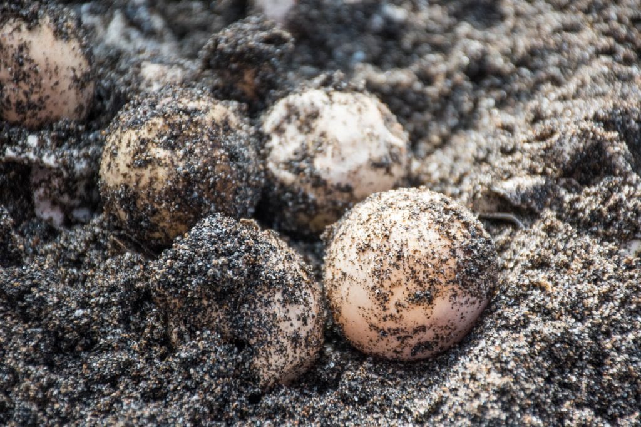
(1) What's the physical length of the small twig?
Solution: about 12 mm
(2) Tell me the distance from the viewpoint to the sand-covered egg seen at (243,295).
Solution: about 185 mm
(3) Quick check: width of the round white egg seen at (408,273)?
Solution: about 39 mm
(4) Estimate the sand-covered egg seen at (243,295)'s real width, not how big it looks in the image.
Solution: about 40 mm
